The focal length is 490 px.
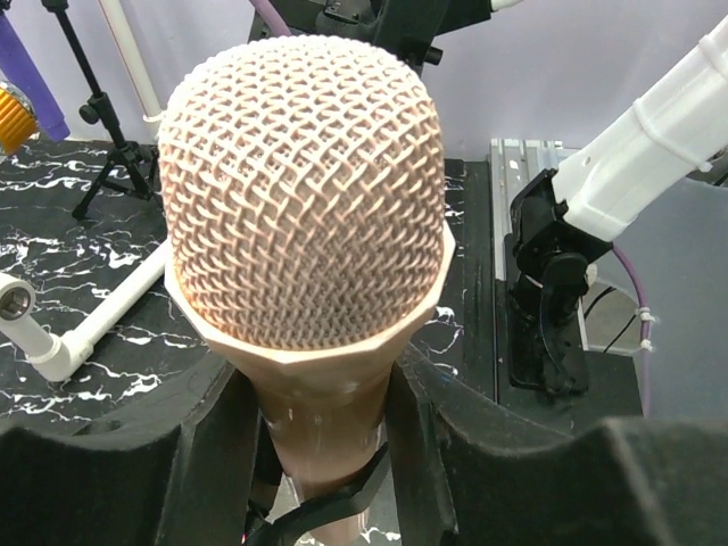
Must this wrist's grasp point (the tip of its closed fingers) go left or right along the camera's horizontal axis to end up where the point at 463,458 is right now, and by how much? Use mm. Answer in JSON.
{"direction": "right", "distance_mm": 24}

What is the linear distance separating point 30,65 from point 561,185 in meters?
0.56

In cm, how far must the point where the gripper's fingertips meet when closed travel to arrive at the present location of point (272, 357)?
7.3

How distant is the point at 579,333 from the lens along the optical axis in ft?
1.68

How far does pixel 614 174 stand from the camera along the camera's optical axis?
1.234 feet

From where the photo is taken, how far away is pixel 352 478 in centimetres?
14.1

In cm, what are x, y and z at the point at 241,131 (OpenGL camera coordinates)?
(-1.6, 1.9, -6.4)

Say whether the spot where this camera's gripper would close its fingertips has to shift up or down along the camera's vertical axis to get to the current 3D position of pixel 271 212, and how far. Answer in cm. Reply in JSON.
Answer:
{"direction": "up", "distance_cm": 2.7}

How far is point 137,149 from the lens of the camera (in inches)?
23.62

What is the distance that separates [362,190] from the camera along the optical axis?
0.218 feet

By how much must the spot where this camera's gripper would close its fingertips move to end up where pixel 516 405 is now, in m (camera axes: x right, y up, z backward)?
(0.156, -0.105, -0.321)

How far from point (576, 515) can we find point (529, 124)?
0.74 meters

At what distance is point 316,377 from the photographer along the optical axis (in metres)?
0.08

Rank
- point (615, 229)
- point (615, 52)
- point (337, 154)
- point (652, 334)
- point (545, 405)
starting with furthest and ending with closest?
point (615, 52)
point (652, 334)
point (545, 405)
point (615, 229)
point (337, 154)

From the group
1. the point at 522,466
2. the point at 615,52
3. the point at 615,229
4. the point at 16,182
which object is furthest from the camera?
the point at 16,182

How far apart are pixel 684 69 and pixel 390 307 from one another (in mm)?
345

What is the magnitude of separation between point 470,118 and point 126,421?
69.8 centimetres

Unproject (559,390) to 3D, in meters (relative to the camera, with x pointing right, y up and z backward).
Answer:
(0.180, -0.109, -0.467)

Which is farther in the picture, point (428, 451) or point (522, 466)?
point (428, 451)

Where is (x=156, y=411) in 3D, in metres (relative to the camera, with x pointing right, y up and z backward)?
(-0.035, -0.023, -0.079)

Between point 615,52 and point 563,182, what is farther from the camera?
point 615,52

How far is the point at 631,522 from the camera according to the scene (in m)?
0.03

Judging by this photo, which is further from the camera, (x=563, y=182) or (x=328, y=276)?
(x=563, y=182)

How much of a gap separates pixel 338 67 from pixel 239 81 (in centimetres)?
1.4

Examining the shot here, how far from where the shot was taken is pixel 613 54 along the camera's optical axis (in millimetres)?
613

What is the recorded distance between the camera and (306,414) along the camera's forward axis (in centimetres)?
10.3

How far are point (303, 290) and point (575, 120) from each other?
0.72 meters
